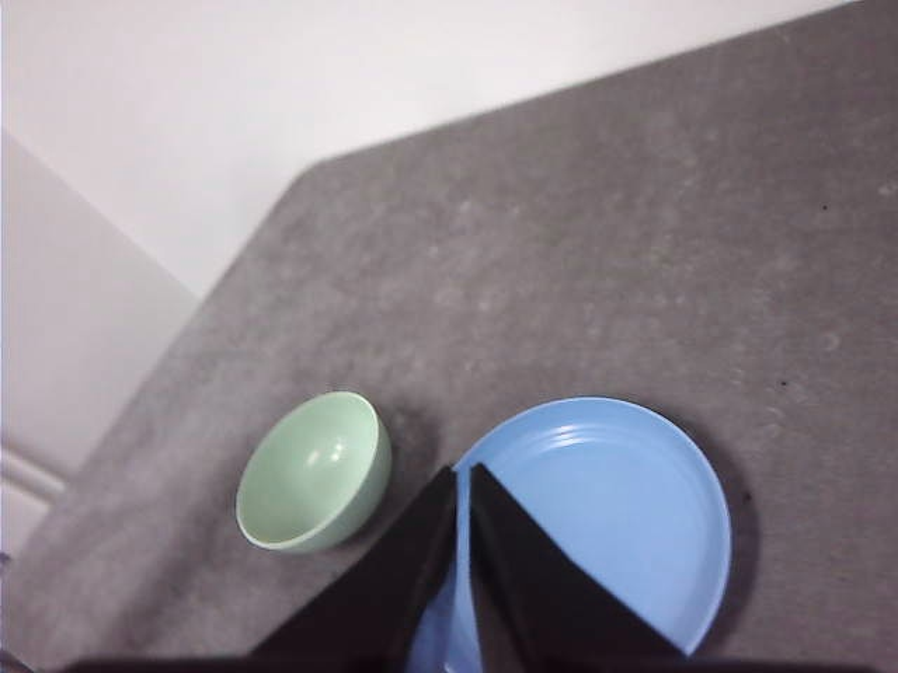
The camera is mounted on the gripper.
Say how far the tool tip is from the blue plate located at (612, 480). 31.8 centimetres
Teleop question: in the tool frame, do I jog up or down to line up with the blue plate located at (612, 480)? down
